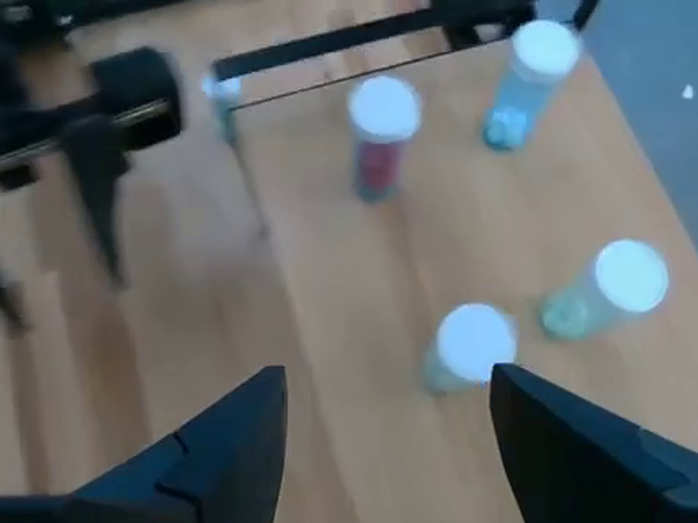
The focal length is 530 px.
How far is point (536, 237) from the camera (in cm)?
25.4
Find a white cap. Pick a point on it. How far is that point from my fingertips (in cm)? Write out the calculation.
Where the fingertips would meet: pixel (399, 385), depth ≈ 10.9 cm
White cap: pixel (381, 100), depth ≈ 20.1 cm
Ahead = object depth - fingertip depth = 20.1 - 10.9 = 9.2 cm
Right of the fingertips ≈ 0.2 cm
Down from the fingertips ≈ -9.2 cm
Total distance = sqrt(ahead^2 + right^2 + down^2) = sqrt(9.2^2 + 0.2^2 + (-9.2)^2) = 13.0 cm
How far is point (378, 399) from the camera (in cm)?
22.9
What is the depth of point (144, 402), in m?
0.370
